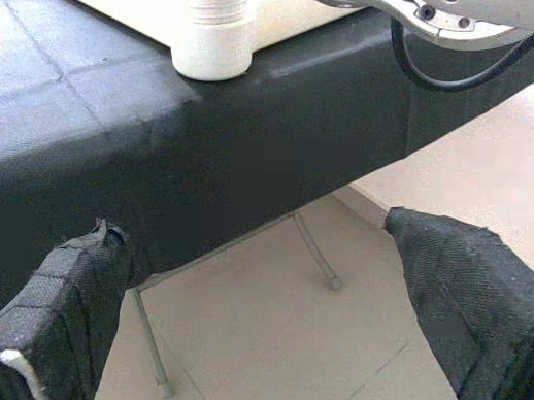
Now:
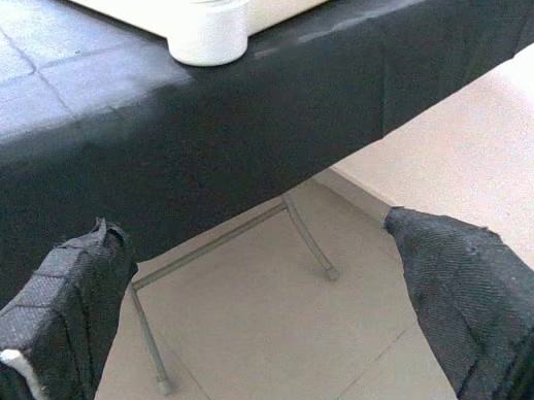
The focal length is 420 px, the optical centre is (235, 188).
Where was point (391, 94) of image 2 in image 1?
[413, 113]
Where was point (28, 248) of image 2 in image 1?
hidden
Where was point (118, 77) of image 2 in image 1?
[142, 88]
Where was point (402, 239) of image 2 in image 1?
on the gripper
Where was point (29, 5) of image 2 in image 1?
[54, 7]
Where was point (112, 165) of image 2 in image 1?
[138, 177]
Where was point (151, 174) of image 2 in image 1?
[174, 187]
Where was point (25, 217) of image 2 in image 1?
[49, 225]
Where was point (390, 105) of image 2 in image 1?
[411, 124]
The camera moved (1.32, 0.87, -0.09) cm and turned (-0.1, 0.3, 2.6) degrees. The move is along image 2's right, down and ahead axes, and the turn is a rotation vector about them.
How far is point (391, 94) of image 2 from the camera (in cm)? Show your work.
Match in image 1: (413, 113)
Lens distortion: small
Corrected for the turn = (413, 113) rotated by (0.1, -0.3, -2.6) degrees = (407, 104)
Disparity in x = 407 - 391 = 16 px
Pixels from centre = 407 - 235 = 172 px
Depth = (focal length * move right - pixels from centre * move ahead) / disparity = (420 * 1.32 - 172 * (-0.09)) / 16 = (554.4 - (-15.48)) / 16 = 569.88 / 16 = 35.6 cm
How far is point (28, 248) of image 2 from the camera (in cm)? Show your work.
Match in image 1: hidden, so can't triangulate
Depth by eye ~ 23.0 cm
